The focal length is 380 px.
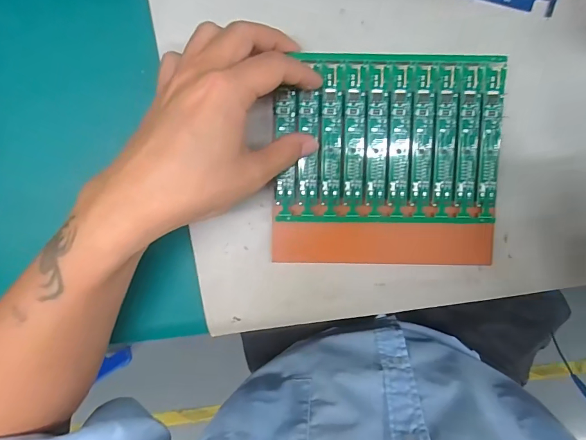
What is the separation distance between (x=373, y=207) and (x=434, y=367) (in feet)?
0.643

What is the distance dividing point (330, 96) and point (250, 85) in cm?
7.5

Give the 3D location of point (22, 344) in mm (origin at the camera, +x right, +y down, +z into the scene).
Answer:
(-161, 74, 241)

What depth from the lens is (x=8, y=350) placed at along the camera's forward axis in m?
0.244

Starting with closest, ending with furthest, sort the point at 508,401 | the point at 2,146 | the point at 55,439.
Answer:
the point at 55,439
the point at 2,146
the point at 508,401

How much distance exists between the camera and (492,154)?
0.272 meters

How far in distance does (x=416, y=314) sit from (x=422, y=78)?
1.020 ft

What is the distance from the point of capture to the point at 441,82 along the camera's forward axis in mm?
269

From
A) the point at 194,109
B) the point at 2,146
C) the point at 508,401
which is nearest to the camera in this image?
the point at 194,109

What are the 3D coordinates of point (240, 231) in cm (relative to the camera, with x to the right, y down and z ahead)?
(-4.0, 0.9, 30.3)

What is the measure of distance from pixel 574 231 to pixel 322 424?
0.245 metres

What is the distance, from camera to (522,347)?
49.6 centimetres

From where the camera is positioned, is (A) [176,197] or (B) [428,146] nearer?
(A) [176,197]

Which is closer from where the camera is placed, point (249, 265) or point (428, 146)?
point (428, 146)

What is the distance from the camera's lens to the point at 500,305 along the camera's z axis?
476 mm

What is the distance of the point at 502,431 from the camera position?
29.3 cm

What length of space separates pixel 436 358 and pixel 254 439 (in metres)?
0.210

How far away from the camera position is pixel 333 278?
30.2cm

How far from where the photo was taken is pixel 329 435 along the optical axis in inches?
11.39

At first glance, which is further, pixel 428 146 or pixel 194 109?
pixel 428 146

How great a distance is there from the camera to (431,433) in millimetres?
296

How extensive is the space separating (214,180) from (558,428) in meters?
0.355

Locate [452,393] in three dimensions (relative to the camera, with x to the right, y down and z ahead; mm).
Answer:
(141, 153, 330)
